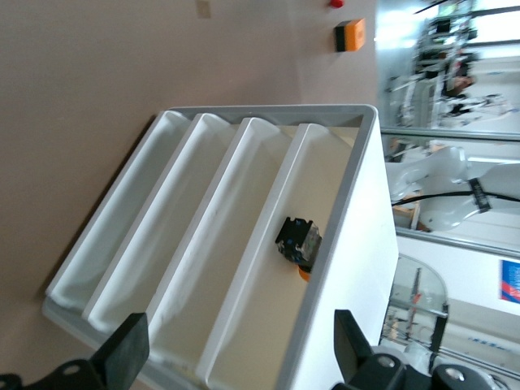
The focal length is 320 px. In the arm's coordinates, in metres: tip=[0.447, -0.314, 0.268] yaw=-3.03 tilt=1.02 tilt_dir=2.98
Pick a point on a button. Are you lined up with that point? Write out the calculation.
Button: at (297, 243)
Spot straight below the gripper: (18, 219)
Offset right in the image ≈ 0.139 m
Offset up in the image ≈ -0.026 m
Image right, in the arm's axes = (cos(yaw), sin(yaw)) = (cos(-3.03), sin(-3.03)) = (-0.994, -0.111)
Image up, in the arm's axes = (-sin(yaw), cos(yaw)) = (0.111, -0.994)
Move = offset right × image right + offset up × image up = 0.139 × (-0.994, -0.111) + (-0.026) × (0.111, -0.994) = (-0.141, 0.010) m
Target = tip + move = (0.447, -0.314) + (-0.141, 0.010) = (0.306, -0.304) m
Length of the move = √((-0.141)² + 0.010²) = 0.141 m
Lined up (within 0.02 m)? 0.141 ≥ 0.02, so no
